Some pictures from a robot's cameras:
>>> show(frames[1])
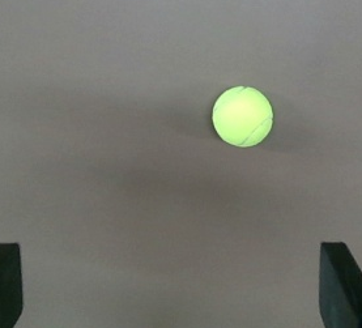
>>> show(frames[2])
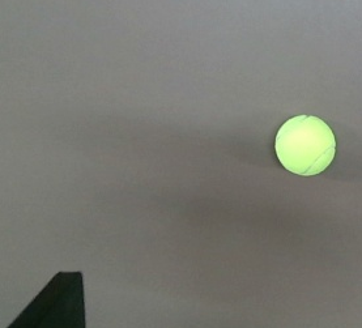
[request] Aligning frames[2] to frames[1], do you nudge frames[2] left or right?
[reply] left
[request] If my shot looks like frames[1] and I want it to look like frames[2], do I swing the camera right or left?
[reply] left
